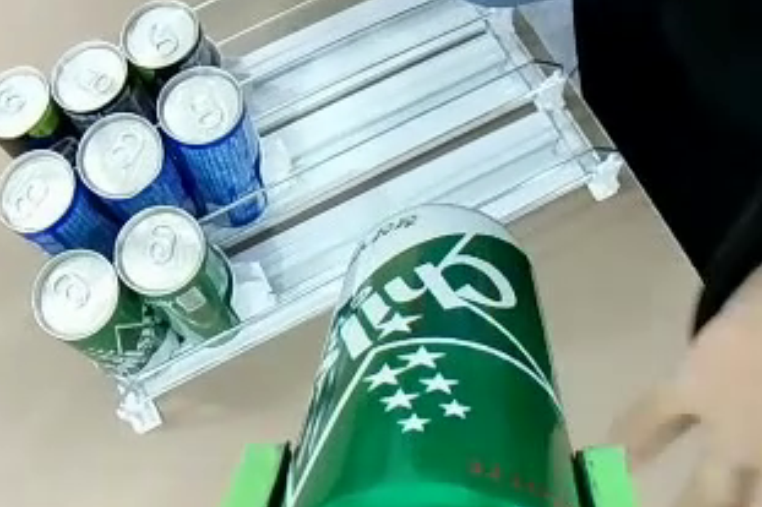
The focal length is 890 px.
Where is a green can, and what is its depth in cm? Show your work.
Pixel: (167, 263)
Edges: (154, 300), (210, 245)
Apparent span = sqrt((210 - 154)^2 + (300 - 245)^2) = 78 px
Actual span: about 4.3 cm
Depth = focal length * actual span / apparent span = 890 * 4.3 / 78 = 49.1 cm
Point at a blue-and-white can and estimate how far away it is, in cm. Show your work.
Pixel: (207, 123)
Edges: (177, 160), (256, 132)
Apparent span = sqrt((256 - 177)^2 + (160 - 132)^2) = 84 px
Actual span: about 5.0 cm
Depth = focal length * actual span / apparent span = 890 * 5.0 / 84 = 53.0 cm
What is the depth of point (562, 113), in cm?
63.6
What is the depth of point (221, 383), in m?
0.59
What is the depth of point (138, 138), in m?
0.49
